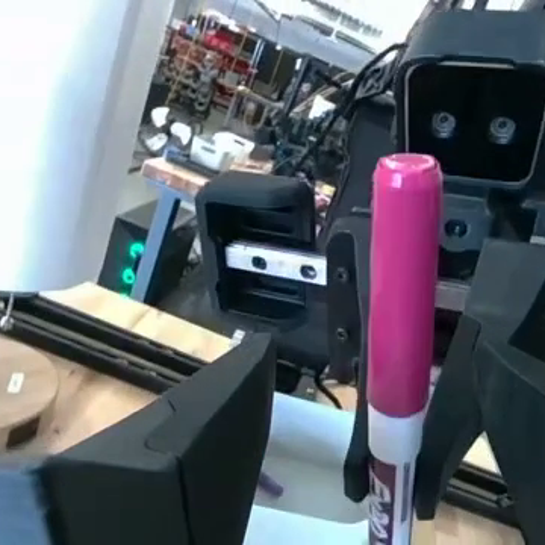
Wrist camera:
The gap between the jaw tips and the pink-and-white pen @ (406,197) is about 1.8 in.
